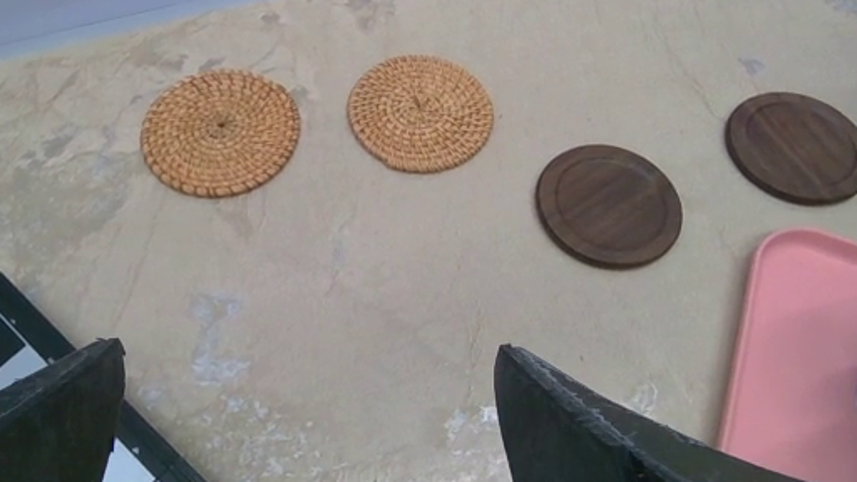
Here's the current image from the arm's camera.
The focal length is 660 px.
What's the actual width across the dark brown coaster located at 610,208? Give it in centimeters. 8.9 centimeters
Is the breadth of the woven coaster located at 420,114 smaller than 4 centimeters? no
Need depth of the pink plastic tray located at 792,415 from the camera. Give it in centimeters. 34.6 centimeters
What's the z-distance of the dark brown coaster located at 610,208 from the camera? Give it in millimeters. 405 millimeters
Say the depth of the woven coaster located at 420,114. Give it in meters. 0.444 meters
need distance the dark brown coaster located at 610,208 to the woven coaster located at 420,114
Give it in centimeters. 13.7 centimeters
